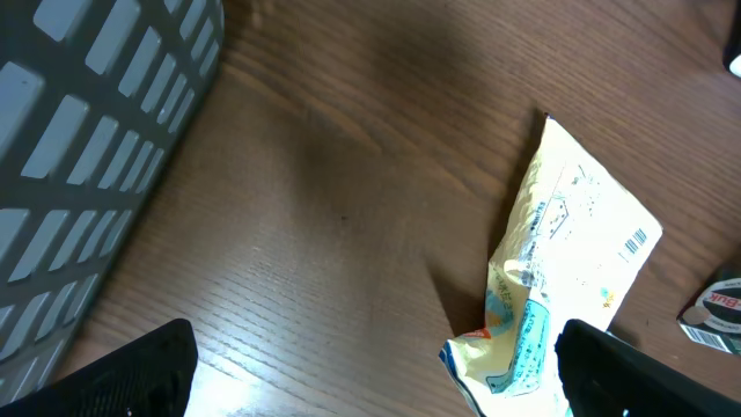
approach-axis distance from the fingertips to the barcode at (703, 337): 159 millimeters
TCP lateral offset to the barcode at (703, 337): 273 millimeters to the right
